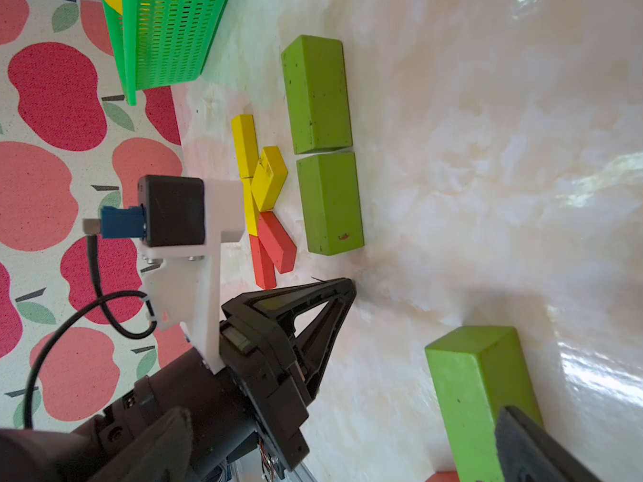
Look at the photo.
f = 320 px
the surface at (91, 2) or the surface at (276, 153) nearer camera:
the surface at (276, 153)
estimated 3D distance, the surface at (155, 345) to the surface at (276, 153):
641 millimetres
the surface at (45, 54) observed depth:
631 millimetres
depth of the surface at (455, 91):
145 millimetres
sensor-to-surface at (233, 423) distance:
162 millimetres
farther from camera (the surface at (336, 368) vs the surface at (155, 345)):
the surface at (155, 345)
